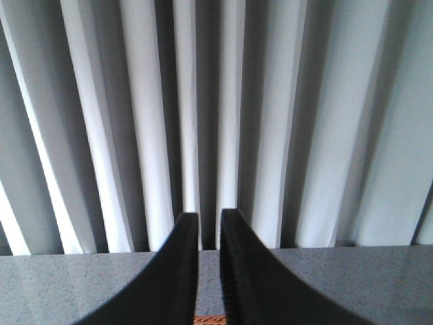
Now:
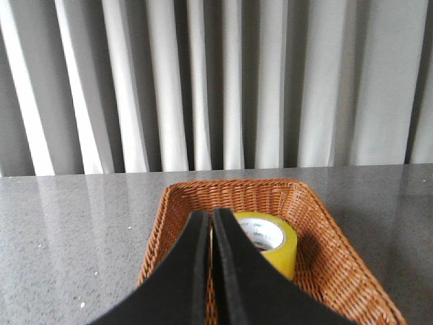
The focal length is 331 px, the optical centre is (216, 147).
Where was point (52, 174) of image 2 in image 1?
[28, 254]
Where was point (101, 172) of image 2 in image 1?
[80, 252]
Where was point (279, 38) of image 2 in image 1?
[281, 128]
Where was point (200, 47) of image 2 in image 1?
[190, 133]
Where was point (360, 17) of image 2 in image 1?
[377, 100]
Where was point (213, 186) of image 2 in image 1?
[201, 323]
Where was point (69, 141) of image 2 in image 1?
[44, 217]
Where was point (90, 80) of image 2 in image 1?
[63, 165]
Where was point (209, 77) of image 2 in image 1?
[200, 159]
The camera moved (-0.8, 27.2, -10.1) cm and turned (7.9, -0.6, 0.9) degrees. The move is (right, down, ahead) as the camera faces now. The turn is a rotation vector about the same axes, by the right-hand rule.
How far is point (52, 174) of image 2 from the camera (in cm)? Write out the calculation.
Match in image 1: (28, 254)
Lens distortion: small
With the camera's turn undone = (28, 254) rotated by (-7.9, 0.6, -0.9) degrees = (24, 309)
Disparity in y = 309 - 174 = 135 px
Pixels from centre = 309 - 147 = 162 px
Depth = (focal length · move down - pixels from centre · move ahead) / disparity = (331 · 27.2 - 162 · (-10.1)) / 135 = (9003.2 - (-1636.2)) / 135 = 10639.4 / 135 = 78.8 cm
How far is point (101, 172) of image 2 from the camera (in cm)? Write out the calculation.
Match in image 1: (80, 252)
Lens distortion: small
With the camera's turn undone = (80, 252) rotated by (-7.9, 0.6, -0.9) degrees = (79, 307)
Disparity in y = 307 - 172 = 135 px
Pixels from centre = 307 - 147 = 160 px
Depth = (focal length · move down - pixels from centre · move ahead) / disparity = (331 · 27.2 - 160 · (-10.1)) / 135 = (9003.2 - (-1616)) / 135 = 10619.2 / 135 = 78.7 cm
